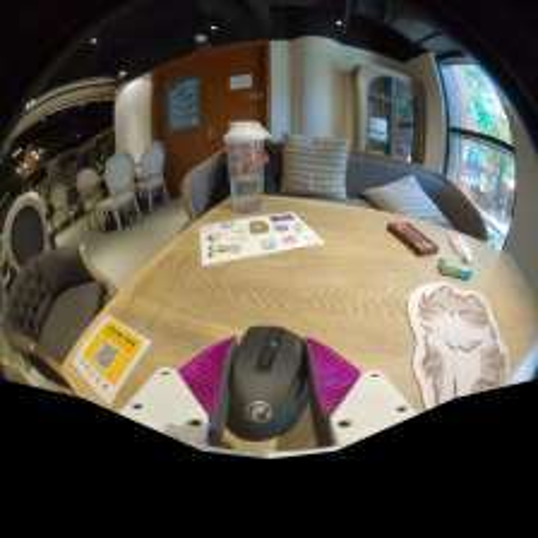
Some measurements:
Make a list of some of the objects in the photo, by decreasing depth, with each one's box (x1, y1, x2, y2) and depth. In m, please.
white chair: [134, 142, 171, 211], 2.326 m
white chair: [96, 151, 142, 233], 1.796 m
striped pillow: [279, 134, 351, 199], 1.181 m
striped pillow: [363, 175, 454, 228], 1.024 m
white sticker sheet: [199, 211, 324, 267], 0.408 m
black red box: [387, 223, 440, 257], 0.385 m
clear plastic bottle: [223, 122, 271, 214], 0.384 m

